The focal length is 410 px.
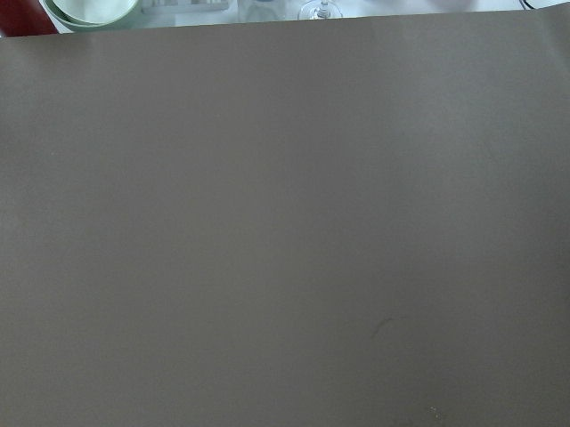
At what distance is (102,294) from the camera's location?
16.14 inches

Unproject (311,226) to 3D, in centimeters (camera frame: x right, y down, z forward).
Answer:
(2.8, 1.1, 44.5)

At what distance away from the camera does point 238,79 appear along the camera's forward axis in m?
0.490

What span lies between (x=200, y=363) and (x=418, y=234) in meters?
0.261

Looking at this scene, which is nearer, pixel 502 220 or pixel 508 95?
pixel 502 220

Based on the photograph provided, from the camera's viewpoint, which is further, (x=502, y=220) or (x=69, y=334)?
(x=502, y=220)

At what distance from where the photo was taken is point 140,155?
0.454 meters

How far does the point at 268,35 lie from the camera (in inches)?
20.10

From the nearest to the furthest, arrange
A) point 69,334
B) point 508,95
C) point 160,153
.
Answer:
point 69,334, point 160,153, point 508,95

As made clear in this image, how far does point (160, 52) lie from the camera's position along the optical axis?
493 mm

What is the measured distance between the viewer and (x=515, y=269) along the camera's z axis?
1.463ft

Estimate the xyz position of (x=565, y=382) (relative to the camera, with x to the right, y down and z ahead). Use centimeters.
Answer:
(28.3, 16.9, 41.6)

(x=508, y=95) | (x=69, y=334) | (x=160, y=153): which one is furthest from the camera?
(x=508, y=95)

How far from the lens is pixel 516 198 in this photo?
18.49 inches

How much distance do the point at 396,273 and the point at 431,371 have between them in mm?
101

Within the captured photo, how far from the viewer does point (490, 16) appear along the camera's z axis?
1.779ft

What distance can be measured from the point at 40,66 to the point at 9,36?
8.3cm

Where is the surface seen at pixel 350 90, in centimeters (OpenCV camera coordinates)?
(7.8, -15.1, 49.6)

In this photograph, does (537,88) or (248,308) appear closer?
(248,308)

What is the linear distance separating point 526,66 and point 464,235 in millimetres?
248

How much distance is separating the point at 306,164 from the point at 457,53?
24.9 cm

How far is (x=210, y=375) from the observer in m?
0.396

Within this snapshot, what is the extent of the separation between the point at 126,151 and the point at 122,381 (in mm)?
236
